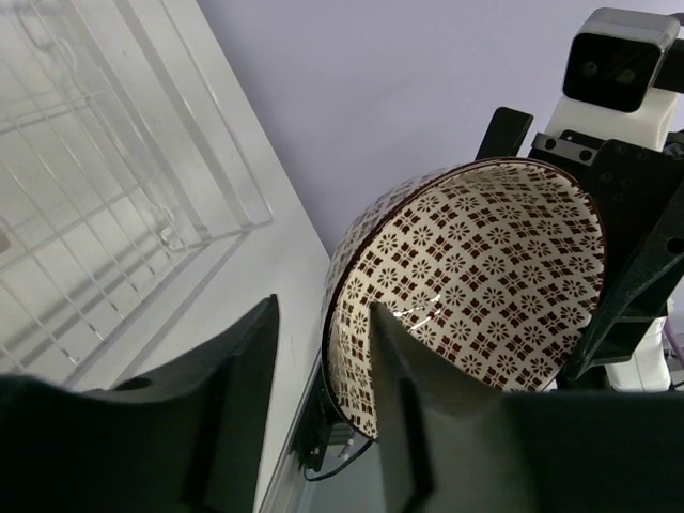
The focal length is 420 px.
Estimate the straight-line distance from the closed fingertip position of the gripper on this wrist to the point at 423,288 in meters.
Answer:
0.059

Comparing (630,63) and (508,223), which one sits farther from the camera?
(630,63)

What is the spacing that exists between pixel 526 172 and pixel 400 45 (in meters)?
0.566

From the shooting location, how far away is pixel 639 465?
2.9 centimetres

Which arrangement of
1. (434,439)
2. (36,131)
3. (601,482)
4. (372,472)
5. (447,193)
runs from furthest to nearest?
(372,472) → (36,131) → (447,193) → (434,439) → (601,482)

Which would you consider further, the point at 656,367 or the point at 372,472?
the point at 372,472

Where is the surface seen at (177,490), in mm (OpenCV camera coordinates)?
(-26, 36, 65)

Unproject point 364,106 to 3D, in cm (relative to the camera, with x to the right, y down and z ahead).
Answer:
(4.0, -25.1, 68.4)

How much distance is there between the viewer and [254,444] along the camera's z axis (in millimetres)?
108

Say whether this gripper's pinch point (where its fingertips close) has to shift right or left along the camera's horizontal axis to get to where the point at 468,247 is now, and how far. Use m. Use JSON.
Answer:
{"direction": "right", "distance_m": 0.062}

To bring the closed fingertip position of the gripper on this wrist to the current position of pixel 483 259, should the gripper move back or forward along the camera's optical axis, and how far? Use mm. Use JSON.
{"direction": "forward", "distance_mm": 36}

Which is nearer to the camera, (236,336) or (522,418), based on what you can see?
(522,418)

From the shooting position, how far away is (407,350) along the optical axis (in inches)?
3.77

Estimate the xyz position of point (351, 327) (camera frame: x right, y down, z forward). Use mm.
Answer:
(4, 27, 167)

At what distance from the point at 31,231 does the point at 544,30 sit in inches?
25.90

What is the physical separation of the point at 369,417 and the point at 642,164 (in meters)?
0.186

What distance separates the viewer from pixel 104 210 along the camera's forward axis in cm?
39.8

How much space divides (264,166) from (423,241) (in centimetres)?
54.9

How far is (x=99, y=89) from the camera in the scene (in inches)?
16.72

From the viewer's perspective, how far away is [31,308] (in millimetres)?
321

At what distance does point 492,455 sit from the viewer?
36 mm

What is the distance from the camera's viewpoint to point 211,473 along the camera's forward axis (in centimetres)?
7.3

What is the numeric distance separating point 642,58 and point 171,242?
17.12 inches

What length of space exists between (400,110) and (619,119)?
0.479 metres

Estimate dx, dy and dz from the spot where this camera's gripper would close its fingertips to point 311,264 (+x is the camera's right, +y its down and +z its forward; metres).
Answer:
(-0.046, -0.008, 0.599)

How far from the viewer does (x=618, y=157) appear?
0.707 ft

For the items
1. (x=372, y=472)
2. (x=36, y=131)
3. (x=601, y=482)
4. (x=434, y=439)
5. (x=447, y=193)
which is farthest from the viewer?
(x=372, y=472)
